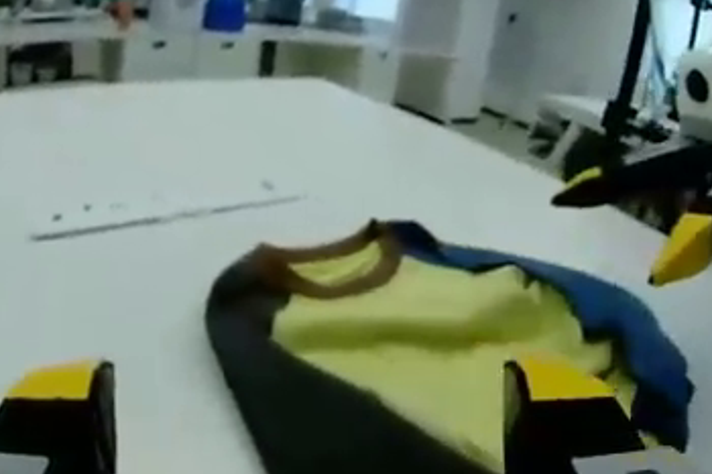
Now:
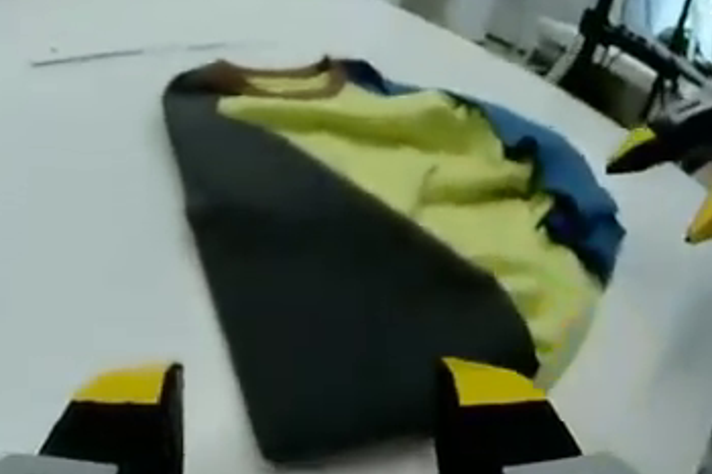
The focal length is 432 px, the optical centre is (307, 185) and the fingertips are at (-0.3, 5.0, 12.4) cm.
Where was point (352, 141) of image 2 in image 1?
[422, 348]
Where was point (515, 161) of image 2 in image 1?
[594, 344]
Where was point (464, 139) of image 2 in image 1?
[539, 322]
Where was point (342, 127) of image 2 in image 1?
[412, 335]
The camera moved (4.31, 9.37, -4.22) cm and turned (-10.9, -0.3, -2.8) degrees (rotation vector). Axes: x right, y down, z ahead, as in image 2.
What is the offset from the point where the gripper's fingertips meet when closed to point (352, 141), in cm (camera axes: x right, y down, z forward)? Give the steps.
Same point in image 1: (422, 348)
Lens distortion: too large to triangulate
Depth by eye ≈ 32.8 cm
Right of the camera = (x − centre x) × depth ÷ focal length = (352 − 307) × 32.8 ÷ 432 = 3.4 cm
Down from the camera = (y − centre y) × depth ÷ focal length = (141 − 185) × 32.8 ÷ 432 = -3.3 cm
Offset = (right, down, depth) − fingertips = (3.4, -3.3, 32.8) − (-0.3, 5.0, 12.4) = (3.7, -8.3, 20.4) cm
If I closed now, would that point be between the fingertips? no
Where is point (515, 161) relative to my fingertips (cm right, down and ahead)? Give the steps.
Same point in image 1: (594, 344)
Lens distortion: too large to triangulate
Depth by eye ≈ 30.0 cm
Right of the camera ≈ 15.8 cm
Down from the camera ≈ -1.8 cm
Offset = (right, down, depth) − fingertips = (15.8, -1.8, 30.0) − (-0.3, 5.0, 12.4) = (16.1, -6.8, 17.6) cm
If I closed now, would that point be between the fingertips? no
